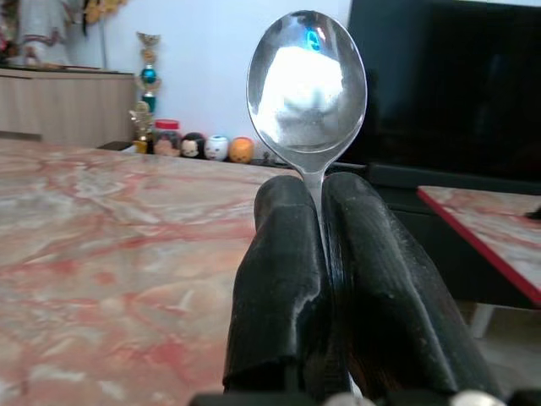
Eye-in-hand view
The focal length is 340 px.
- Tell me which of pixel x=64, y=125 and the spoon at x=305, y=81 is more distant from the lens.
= pixel x=64, y=125
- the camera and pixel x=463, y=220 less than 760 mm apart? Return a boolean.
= true
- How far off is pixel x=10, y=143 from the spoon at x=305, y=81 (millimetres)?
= 969
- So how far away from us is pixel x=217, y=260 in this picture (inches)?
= 15.8
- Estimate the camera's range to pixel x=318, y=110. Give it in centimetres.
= 10.9
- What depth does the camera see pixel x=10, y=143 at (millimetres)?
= 828
